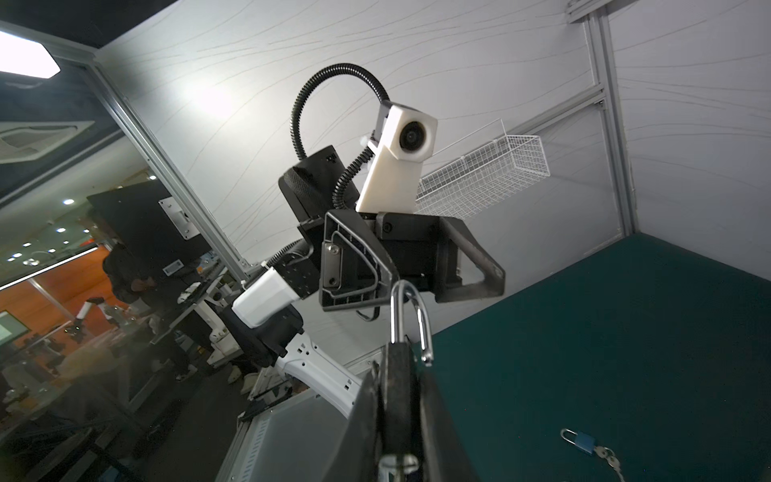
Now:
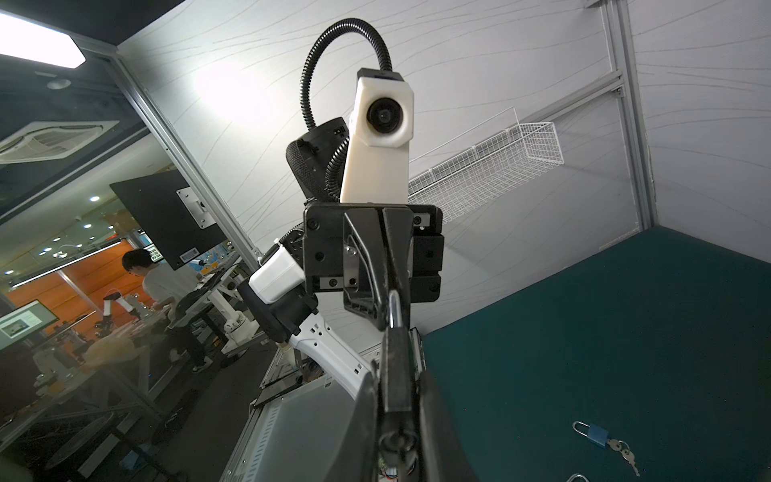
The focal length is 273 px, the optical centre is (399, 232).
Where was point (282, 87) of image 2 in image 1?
[270, 97]
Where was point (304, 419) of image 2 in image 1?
[295, 432]
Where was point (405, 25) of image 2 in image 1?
[394, 37]
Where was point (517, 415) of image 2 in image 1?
[507, 423]
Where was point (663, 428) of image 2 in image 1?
[645, 434]
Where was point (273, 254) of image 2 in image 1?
[260, 275]
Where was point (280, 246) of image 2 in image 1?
[269, 269]
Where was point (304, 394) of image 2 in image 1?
[295, 405]
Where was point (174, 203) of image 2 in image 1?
[156, 214]
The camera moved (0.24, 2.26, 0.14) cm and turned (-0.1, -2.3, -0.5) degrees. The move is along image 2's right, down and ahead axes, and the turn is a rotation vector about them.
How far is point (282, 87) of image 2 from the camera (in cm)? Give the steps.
Same point in image 1: (270, 97)
Lens distortion: small, but non-square pixels can throw off triangulation
Depth ≈ 62.7 cm
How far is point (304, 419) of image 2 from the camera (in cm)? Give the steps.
Same point in image 1: (295, 432)
Lens distortion: small, but non-square pixels can throw off triangulation
Depth ≈ 73.3 cm
